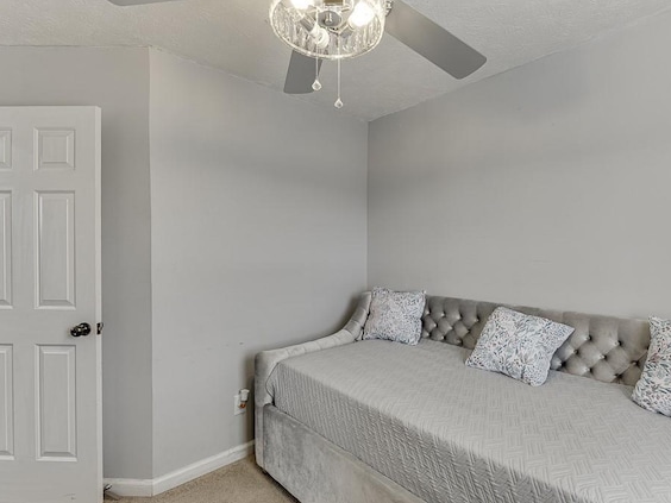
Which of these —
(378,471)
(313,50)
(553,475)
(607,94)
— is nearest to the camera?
(553,475)

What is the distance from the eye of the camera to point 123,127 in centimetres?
202

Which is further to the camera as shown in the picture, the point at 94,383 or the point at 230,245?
the point at 230,245

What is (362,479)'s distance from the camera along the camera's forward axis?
153 centimetres

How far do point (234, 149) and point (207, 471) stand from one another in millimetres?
2030

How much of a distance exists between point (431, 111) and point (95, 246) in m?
2.37

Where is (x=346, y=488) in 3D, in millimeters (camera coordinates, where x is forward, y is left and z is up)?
(1598, -54, -1069)

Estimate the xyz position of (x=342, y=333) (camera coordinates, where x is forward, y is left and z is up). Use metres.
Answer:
(2.60, -0.05, -0.60)

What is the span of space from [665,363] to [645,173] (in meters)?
0.94

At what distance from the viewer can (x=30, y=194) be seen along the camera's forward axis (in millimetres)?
1863

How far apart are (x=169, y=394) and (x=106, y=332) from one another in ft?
1.62

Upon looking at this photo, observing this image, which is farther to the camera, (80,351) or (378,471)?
(80,351)

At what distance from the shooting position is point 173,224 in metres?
2.10

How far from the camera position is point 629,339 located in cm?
170

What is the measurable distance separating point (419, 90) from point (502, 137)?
0.69 m

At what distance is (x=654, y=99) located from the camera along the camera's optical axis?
168 cm

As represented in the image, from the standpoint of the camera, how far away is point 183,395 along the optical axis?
2146 millimetres

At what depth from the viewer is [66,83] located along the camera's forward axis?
2011 mm

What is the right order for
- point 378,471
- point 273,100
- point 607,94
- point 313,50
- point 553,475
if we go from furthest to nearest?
point 273,100
point 607,94
point 378,471
point 313,50
point 553,475

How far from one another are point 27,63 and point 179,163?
2.97ft

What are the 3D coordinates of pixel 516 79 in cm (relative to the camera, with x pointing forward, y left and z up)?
(219, -115, 109)

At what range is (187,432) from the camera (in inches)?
84.8

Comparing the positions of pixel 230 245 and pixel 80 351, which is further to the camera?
pixel 230 245
